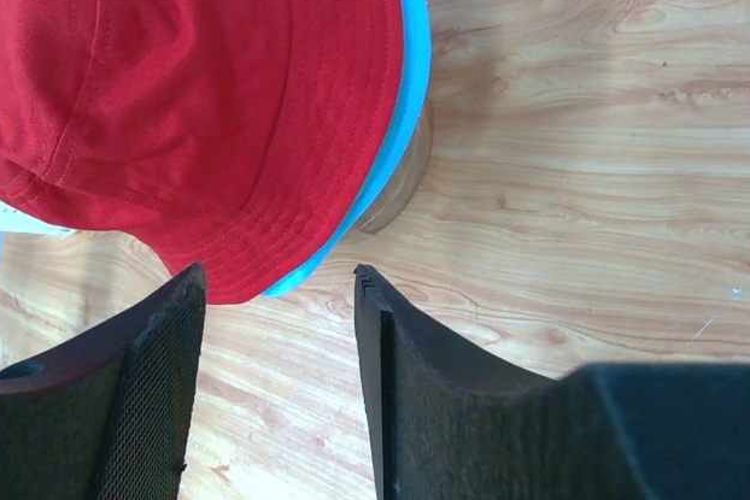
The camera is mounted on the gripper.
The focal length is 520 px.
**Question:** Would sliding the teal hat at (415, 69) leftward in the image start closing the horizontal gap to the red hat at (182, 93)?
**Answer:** yes

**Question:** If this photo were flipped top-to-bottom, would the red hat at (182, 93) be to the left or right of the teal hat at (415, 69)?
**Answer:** left

